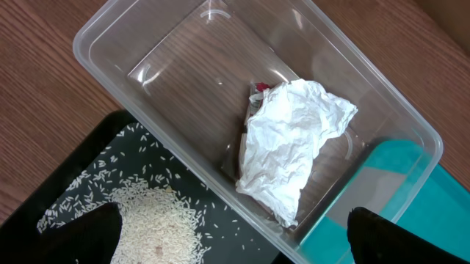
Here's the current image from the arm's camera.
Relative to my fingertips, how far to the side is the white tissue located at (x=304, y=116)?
Probably 8.0 cm right.
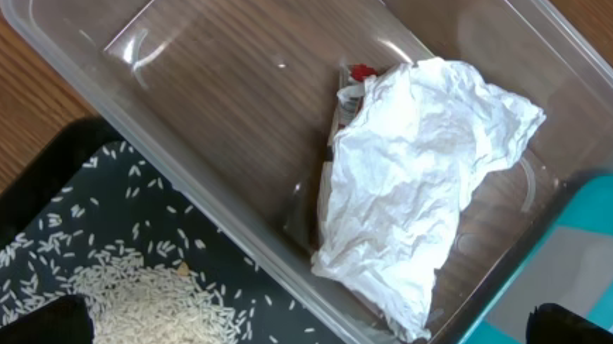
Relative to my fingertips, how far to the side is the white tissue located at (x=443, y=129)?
Probably 8.0 cm right.
